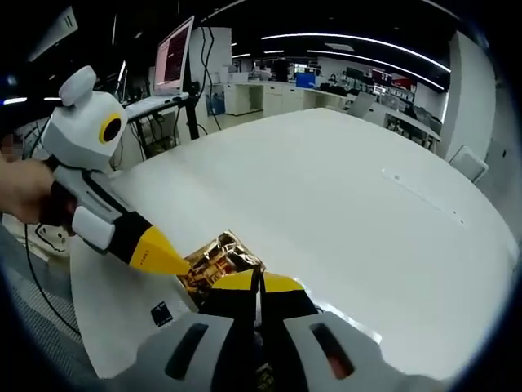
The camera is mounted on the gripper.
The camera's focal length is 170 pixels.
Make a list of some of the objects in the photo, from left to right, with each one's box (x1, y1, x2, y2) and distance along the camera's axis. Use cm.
- white cabinet: [224, 84, 250, 115]; 308.9 cm
- white cabinet: [263, 85, 283, 117]; 249.3 cm
- white cabinet: [282, 87, 304, 113]; 224.9 cm
- blue box: [296, 73, 316, 88]; 217.0 cm
- computer monitor: [345, 67, 365, 81]; 362.3 cm
- gray chair: [347, 91, 376, 118]; 146.6 cm
- computer monitor: [371, 69, 392, 86]; 292.6 cm
- computer monitor: [373, 84, 387, 95]; 323.6 cm

